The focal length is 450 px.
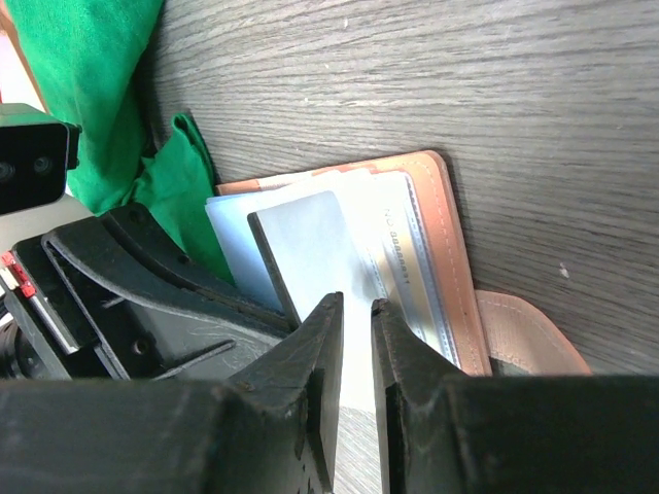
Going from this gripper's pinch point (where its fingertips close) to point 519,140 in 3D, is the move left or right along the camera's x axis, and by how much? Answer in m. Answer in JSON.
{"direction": "right", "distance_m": 0.033}

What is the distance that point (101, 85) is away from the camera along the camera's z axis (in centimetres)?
22.3

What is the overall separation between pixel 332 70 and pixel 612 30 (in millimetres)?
80

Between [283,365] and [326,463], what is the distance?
0.079 feet

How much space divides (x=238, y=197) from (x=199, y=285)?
4.5 cm

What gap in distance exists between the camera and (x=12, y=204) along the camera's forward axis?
0.209 meters

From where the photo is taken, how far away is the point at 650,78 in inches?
2.85

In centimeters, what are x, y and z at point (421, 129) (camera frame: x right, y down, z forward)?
(2.5, -3.1, 11.7)

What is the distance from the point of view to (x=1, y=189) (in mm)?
202

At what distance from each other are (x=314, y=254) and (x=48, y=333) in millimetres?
123

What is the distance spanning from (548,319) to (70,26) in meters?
0.228

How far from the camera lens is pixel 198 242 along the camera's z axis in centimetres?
25.5

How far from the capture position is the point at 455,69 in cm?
10.3

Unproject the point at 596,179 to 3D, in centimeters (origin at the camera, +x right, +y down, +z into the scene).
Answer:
(5.4, -1.4, 8.6)

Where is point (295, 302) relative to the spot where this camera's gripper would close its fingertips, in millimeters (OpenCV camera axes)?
(-23, 3, 34)

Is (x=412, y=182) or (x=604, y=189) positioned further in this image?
(x=412, y=182)

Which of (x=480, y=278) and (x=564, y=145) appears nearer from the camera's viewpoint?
(x=564, y=145)

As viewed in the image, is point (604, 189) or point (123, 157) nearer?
point (604, 189)

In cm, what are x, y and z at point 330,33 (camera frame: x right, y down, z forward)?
(0.0, -6.3, 13.1)

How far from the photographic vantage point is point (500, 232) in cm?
10.9

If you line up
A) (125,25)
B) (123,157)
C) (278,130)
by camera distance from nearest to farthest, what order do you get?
1. (278,130)
2. (125,25)
3. (123,157)

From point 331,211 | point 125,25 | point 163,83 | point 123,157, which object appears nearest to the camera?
point 331,211

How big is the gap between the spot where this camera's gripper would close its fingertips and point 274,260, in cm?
4.5

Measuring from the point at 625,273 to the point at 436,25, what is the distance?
0.070 metres

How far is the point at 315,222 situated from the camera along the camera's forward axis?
0.156 metres

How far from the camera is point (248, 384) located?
78 mm

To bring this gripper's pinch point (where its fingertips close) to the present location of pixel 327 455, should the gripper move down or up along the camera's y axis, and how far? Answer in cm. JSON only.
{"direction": "down", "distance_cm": 2.4}
